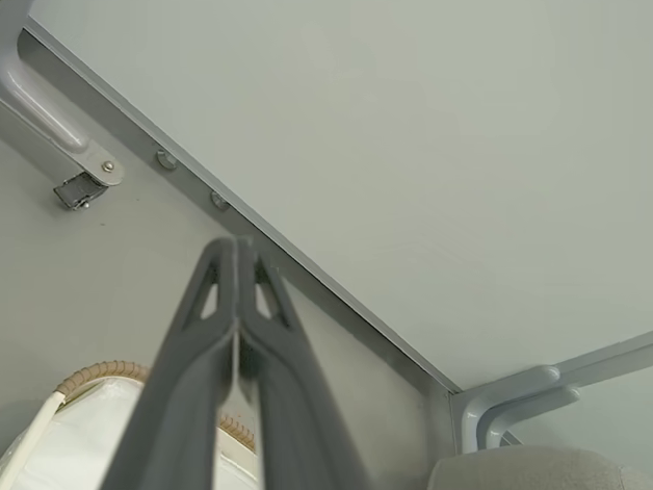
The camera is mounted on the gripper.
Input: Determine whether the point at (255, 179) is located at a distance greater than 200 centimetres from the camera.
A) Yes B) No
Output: B
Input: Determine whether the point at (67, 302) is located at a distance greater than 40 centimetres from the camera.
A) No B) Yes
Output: B
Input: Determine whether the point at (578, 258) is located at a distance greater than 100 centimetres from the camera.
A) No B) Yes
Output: A
